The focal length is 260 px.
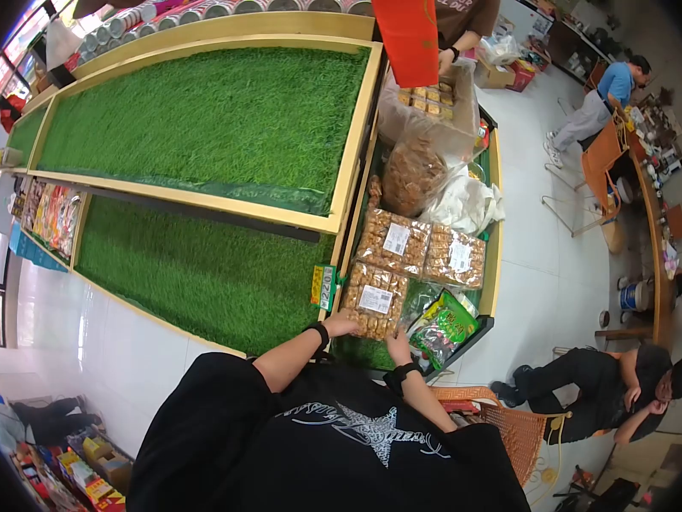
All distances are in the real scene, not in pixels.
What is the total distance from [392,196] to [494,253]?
40.8 centimetres

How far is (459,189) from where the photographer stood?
0.76m

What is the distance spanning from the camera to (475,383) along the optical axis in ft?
4.28

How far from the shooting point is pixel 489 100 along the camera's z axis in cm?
187.7

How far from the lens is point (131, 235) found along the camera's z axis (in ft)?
2.48

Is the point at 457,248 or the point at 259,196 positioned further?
the point at 457,248

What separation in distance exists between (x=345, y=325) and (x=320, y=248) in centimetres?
27.4

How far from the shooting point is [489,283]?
791mm

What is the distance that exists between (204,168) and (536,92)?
3.02m

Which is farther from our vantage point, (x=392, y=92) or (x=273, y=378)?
(x=392, y=92)

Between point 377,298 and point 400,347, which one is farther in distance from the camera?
point 377,298

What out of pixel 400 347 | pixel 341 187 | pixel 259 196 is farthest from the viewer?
pixel 400 347

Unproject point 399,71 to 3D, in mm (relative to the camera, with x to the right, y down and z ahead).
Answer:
(92, -293, 331)

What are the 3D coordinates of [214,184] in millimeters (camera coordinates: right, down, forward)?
(-204, -112, 373)

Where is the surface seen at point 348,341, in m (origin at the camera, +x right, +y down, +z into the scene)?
(0.022, 0.269, 0.792)

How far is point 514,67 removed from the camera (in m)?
1.54

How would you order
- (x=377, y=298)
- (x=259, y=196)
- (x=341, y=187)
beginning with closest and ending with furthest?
1. (x=341, y=187)
2. (x=259, y=196)
3. (x=377, y=298)

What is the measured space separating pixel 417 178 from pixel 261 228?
0.47 m

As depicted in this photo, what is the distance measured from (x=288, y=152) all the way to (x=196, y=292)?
60.5 cm

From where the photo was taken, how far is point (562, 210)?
156.5cm

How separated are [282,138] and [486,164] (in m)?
0.93

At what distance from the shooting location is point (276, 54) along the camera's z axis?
358 millimetres

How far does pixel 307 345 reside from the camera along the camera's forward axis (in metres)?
0.44
